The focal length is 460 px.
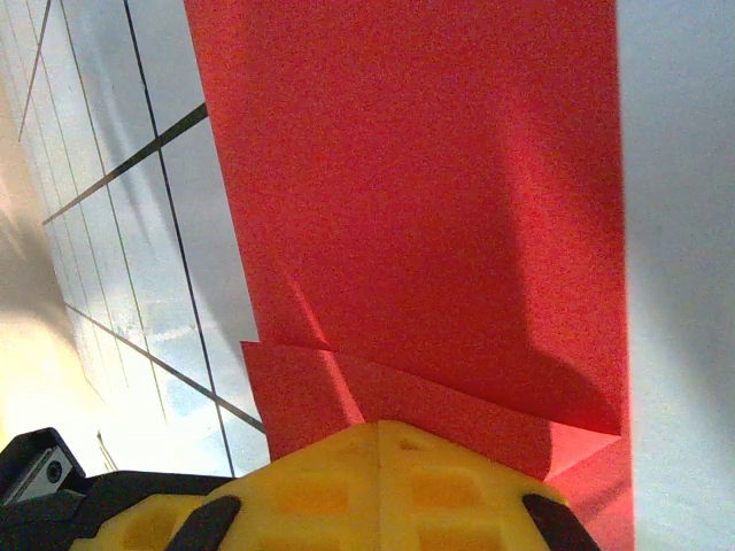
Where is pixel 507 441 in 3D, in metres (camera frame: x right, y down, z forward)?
(0.022, 0.025, 0.070)

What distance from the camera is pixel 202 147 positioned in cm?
13.5

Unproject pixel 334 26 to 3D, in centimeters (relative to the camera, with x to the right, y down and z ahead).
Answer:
(-0.6, -4.4, 7.9)

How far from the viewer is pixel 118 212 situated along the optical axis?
0.235 meters

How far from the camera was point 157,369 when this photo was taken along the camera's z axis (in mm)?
249

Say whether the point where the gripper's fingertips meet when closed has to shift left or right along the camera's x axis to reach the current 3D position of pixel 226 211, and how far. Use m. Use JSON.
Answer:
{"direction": "left", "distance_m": 0.043}

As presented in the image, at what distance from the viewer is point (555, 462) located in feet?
0.212

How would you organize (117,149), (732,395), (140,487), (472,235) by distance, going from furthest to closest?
(117,149) > (140,487) > (472,235) > (732,395)

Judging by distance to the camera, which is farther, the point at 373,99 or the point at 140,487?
the point at 140,487

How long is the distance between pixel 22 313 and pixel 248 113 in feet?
2.155

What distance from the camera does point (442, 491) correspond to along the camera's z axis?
71 mm

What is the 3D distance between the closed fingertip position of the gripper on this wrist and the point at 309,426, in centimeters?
3.1

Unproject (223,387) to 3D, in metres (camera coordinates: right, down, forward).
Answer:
(-0.054, 0.040, 0.171)

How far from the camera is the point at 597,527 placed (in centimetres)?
6.2

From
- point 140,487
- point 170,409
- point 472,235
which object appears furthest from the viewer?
point 170,409

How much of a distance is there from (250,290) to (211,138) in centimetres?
4.5

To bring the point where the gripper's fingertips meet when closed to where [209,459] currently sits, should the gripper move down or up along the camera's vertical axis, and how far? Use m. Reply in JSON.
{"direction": "down", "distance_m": 0.049}

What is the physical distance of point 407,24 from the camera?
0.067 m

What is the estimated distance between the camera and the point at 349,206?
87mm

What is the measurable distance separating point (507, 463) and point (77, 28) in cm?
25.9

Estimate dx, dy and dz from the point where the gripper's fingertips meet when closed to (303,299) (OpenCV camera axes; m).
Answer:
(-0.017, -0.030, 0.015)

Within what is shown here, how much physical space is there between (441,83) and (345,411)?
2.82 inches

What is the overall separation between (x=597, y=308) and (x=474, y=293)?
0.71 inches

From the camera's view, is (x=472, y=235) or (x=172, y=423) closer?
(x=472, y=235)

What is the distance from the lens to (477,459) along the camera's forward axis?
7.3 cm

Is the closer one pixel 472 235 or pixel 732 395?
pixel 732 395

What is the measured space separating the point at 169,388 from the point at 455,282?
0.697 ft
